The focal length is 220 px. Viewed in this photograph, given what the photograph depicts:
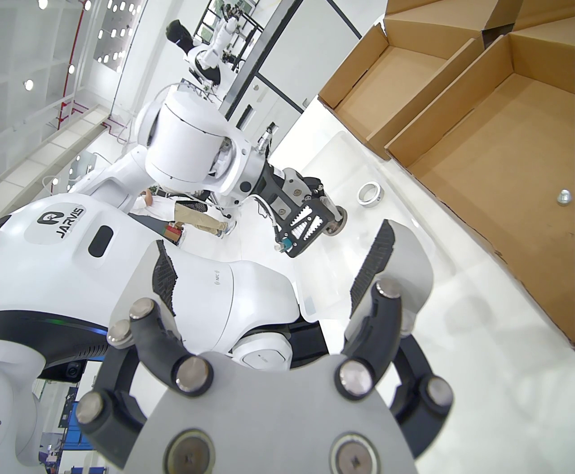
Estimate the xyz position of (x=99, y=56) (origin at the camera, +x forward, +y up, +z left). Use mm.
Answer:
(5160, 4561, 4603)

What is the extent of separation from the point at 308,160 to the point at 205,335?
53.0cm

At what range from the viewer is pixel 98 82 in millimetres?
5520

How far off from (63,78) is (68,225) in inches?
311.24

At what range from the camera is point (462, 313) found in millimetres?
246

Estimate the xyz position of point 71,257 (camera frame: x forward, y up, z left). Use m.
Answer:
(0.299, -0.038, 0.297)

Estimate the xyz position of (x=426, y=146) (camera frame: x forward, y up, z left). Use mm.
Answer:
(339, 140, -248)

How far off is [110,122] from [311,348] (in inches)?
319.34

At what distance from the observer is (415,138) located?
0.328 meters

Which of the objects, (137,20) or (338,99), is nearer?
(338,99)

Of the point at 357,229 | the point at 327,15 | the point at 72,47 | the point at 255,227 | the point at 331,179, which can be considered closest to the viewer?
the point at 357,229

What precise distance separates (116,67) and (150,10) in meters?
1.726

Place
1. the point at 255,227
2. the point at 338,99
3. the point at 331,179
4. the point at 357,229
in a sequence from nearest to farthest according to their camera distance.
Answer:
the point at 357,229 → the point at 331,179 → the point at 338,99 → the point at 255,227

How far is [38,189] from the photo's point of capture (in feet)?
14.787

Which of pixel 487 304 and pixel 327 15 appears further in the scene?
pixel 327 15

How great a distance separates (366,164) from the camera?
0.447 m

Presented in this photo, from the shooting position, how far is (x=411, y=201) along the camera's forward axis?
1.136 ft

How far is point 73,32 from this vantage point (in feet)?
14.487

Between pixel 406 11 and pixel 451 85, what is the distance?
1.125 ft

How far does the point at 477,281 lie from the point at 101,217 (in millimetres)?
574

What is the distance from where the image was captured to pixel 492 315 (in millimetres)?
222

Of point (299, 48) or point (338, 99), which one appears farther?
point (299, 48)

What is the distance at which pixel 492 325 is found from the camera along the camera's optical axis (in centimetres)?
21.9
